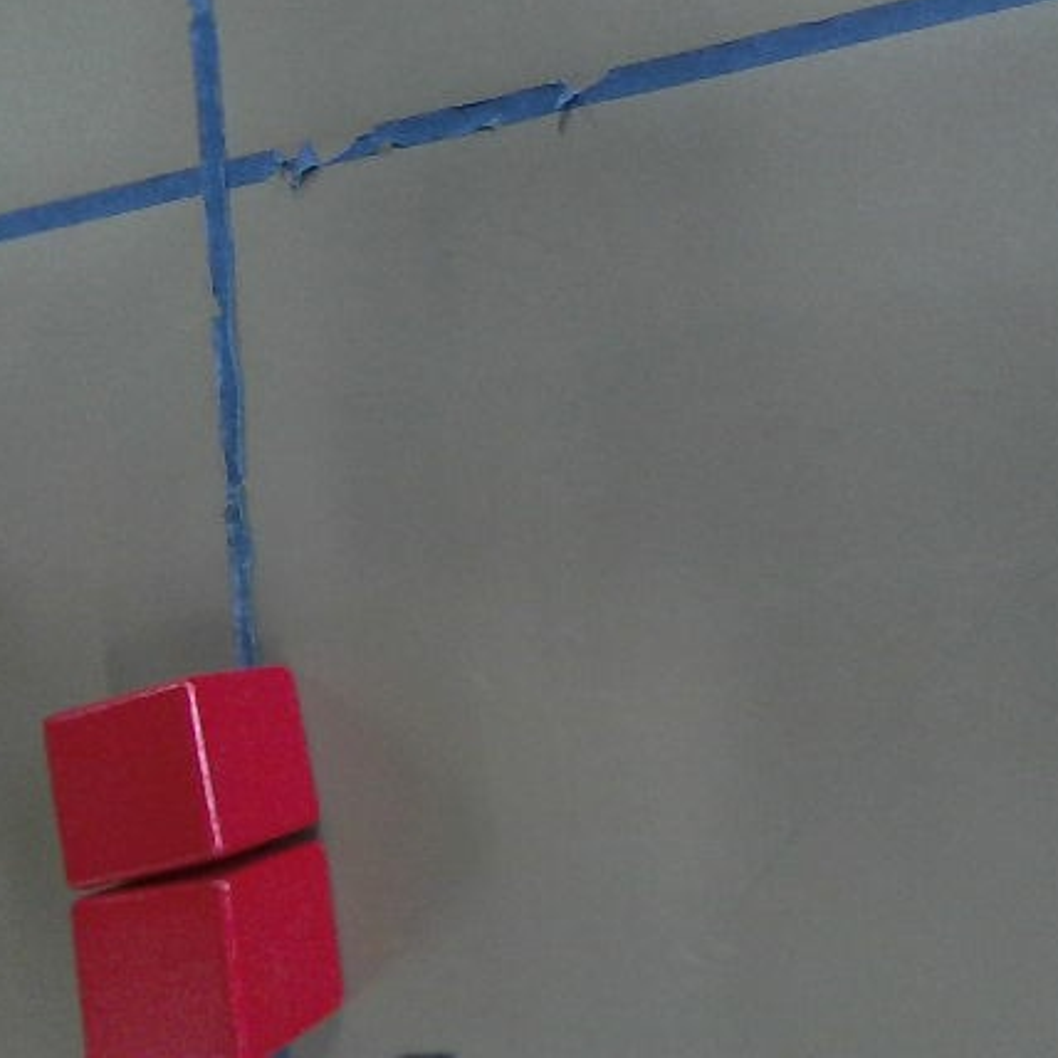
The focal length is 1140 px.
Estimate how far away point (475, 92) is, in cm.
36.6
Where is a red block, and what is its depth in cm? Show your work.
Pixel: (174, 774)
Opposite edges: (161, 685), (197, 864)
Apparent size = √((197 − 161)² + (864 − 685)²) = 183 px
Real size ≈ 4.9 cm
Depth = focal length × real size ÷ apparent size = 1140 × 4.9 ÷ 183 = 30.5 cm
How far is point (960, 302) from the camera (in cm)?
32.4
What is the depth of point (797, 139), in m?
0.339
